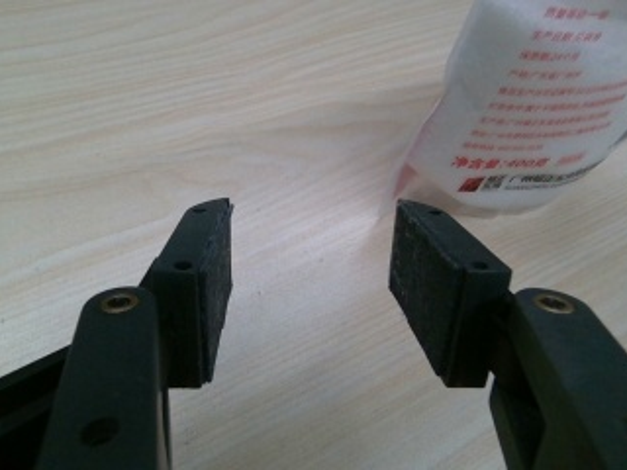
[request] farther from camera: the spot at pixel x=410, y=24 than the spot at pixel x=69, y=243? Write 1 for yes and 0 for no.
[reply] 1
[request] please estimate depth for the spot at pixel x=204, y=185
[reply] It's roughly 7.1 inches from the lens.
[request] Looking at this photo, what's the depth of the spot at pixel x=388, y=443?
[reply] That's 5.3 inches.
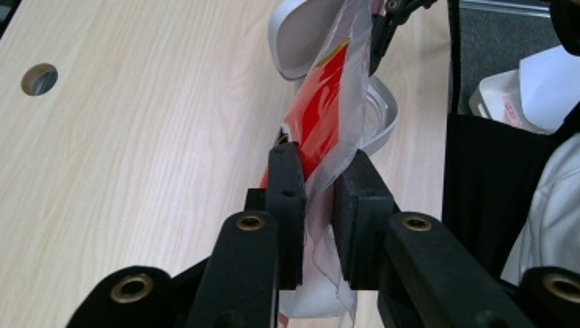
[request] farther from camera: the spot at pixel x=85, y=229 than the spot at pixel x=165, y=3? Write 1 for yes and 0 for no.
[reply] 0
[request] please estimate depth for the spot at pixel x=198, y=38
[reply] It's roughly 17.8 inches from the lens.
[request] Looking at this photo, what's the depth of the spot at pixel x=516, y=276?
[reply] That's 14.6 inches.
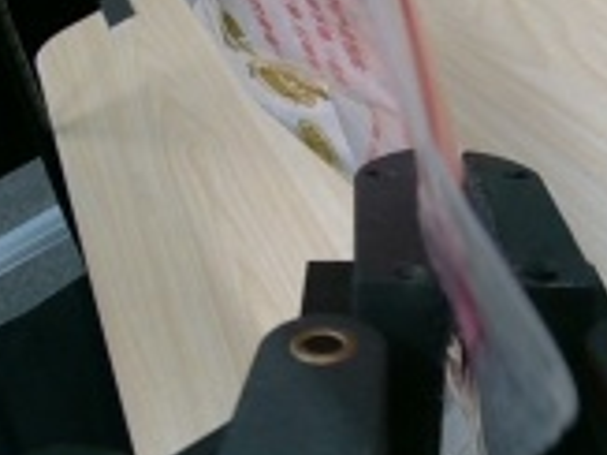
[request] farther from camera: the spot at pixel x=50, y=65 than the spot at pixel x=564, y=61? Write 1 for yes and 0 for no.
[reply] 1
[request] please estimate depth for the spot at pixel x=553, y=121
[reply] It's roughly 13.7 inches from the lens.
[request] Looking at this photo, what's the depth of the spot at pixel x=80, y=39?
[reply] That's 22.4 inches.
